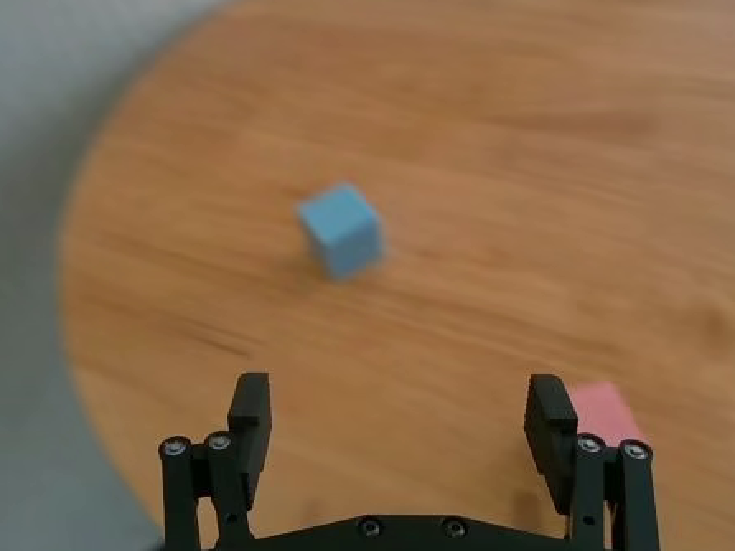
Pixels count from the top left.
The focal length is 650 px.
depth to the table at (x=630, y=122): 14.8 inches
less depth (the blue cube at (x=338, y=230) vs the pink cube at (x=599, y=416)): the pink cube
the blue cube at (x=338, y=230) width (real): 1.4 inches
